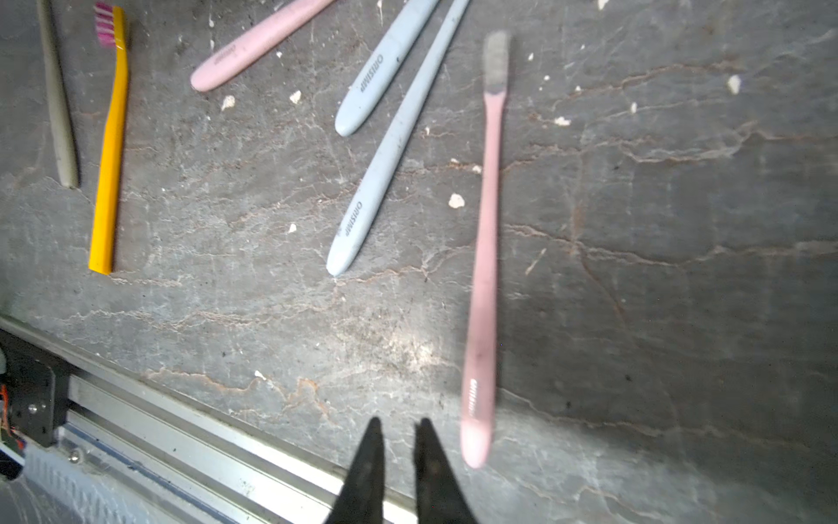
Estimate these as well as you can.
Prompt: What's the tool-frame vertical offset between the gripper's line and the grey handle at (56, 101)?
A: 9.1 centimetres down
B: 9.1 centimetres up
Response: B: 9.1 centimetres up

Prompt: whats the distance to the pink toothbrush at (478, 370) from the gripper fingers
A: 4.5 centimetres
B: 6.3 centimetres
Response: B: 6.3 centimetres

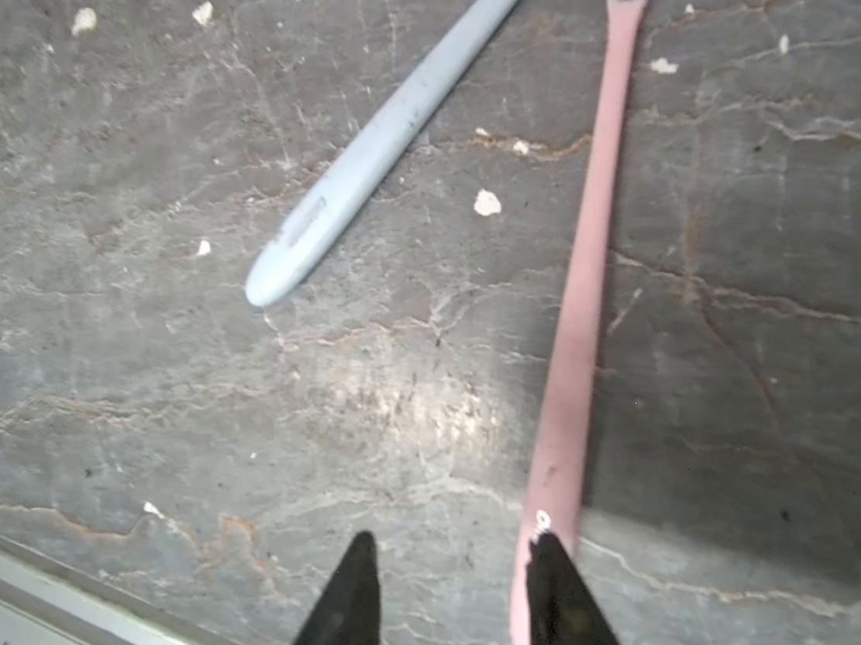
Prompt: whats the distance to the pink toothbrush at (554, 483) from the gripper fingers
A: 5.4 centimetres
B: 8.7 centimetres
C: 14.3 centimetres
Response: A: 5.4 centimetres

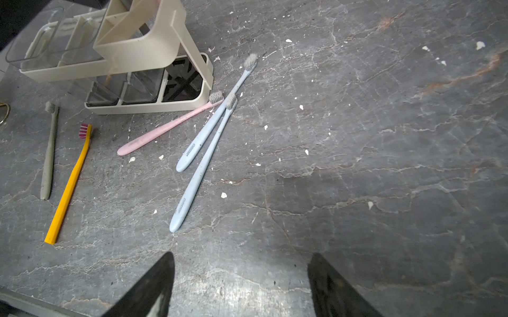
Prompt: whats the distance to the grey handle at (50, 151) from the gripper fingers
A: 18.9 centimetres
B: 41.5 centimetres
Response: B: 41.5 centimetres

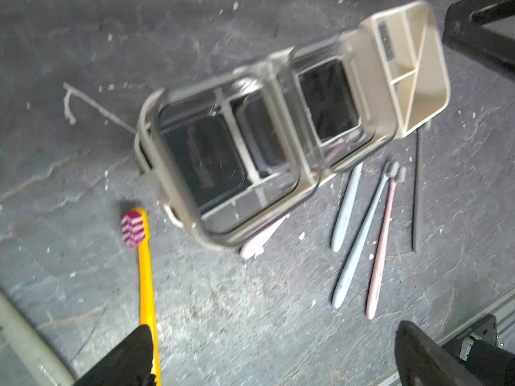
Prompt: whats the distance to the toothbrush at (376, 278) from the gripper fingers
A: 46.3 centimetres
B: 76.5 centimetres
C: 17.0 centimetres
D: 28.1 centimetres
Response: D: 28.1 centimetres

